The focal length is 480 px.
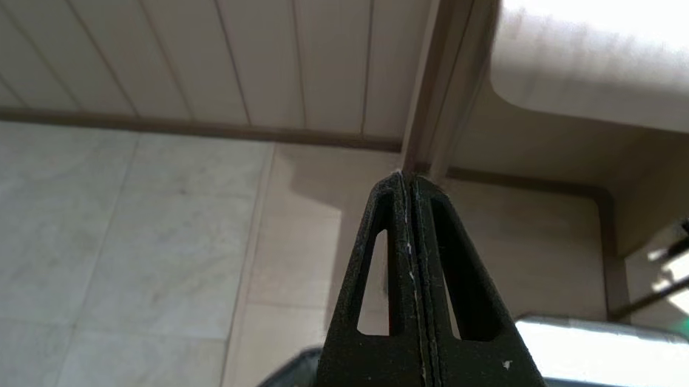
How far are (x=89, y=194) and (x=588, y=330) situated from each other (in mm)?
1024

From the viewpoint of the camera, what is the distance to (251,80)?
976mm

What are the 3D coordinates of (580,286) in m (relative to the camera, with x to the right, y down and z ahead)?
(0.505, 0.199, 0.997)

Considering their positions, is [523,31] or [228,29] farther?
[228,29]

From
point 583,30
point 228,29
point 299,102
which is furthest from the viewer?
point 299,102

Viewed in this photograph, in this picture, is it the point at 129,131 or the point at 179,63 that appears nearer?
the point at 179,63

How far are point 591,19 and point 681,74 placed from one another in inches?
2.60

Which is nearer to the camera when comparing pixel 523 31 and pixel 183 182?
pixel 523 31

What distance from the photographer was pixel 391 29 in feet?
2.640

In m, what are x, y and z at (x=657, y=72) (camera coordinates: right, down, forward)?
(0.193, -0.075, 0.288)

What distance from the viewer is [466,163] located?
1.071 metres

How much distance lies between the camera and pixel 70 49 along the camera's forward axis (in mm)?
942

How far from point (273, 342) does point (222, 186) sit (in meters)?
0.365

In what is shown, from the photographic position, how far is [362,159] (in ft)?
3.665

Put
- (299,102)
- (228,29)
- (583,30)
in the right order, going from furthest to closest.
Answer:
(299,102), (228,29), (583,30)

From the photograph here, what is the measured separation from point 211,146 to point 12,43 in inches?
16.30

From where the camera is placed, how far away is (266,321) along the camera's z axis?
3.172ft

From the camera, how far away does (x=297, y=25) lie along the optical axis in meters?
0.823

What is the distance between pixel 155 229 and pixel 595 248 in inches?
37.80

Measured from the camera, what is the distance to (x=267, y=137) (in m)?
1.130

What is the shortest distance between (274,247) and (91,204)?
42.0 cm

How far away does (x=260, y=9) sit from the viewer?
0.797 metres

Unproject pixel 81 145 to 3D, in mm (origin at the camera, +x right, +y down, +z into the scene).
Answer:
(-606, -112, 1141)
